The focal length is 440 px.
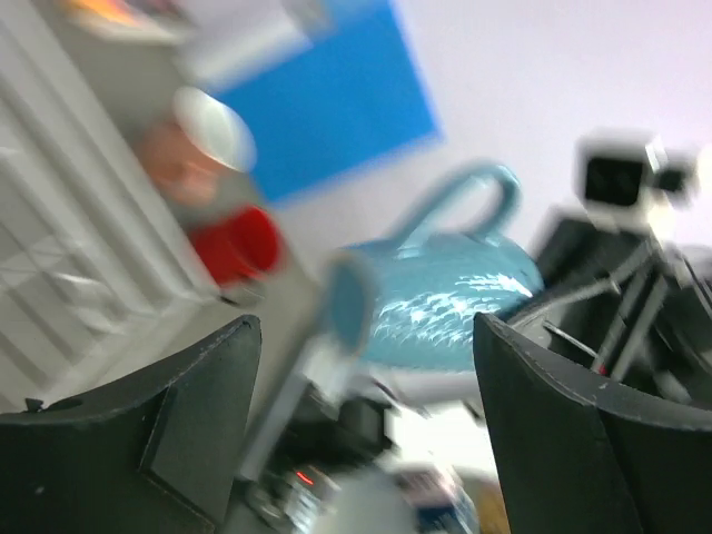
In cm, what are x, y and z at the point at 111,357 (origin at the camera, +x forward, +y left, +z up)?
(40.5, 23.5, -8.5)

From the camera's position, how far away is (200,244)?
1.627 feet

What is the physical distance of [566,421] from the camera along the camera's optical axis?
0.077 m

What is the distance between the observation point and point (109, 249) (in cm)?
43.5

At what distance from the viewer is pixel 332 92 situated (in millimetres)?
603

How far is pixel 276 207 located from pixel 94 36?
1.062ft

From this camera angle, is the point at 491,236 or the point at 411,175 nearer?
the point at 491,236

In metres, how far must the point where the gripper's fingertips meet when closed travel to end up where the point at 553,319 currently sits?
0.111

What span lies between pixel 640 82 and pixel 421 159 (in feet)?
0.962

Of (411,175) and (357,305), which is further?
(411,175)

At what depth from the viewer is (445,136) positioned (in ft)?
2.048

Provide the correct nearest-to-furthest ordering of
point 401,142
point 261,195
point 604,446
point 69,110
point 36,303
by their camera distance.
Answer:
point 604,446
point 36,303
point 69,110
point 401,142
point 261,195

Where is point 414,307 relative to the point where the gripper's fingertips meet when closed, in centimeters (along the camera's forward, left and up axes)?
(2.8, -2.0, 0.3)

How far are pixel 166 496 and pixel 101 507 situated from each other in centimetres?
1.8

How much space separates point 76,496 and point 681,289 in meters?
0.327

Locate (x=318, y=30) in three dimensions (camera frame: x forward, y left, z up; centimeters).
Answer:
(56.7, 5.7, 31.1)

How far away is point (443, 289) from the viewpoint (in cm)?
18.6

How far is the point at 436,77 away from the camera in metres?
0.587

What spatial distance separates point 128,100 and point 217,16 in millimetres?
189

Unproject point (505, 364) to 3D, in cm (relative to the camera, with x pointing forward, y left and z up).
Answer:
(11.1, -3.7, -2.5)

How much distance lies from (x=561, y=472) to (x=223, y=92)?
65.7cm

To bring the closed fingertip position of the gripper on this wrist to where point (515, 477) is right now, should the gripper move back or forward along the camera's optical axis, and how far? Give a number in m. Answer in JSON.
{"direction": "back", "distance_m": 0.045}

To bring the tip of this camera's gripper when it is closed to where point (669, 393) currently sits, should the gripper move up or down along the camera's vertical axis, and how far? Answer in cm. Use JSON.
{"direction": "down", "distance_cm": 7.0}

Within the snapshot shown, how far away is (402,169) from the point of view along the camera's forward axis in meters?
0.660

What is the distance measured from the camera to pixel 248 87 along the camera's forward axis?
613 mm

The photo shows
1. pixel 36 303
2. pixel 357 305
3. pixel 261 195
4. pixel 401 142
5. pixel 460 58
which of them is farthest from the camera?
pixel 261 195

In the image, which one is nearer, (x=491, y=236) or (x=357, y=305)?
(x=357, y=305)
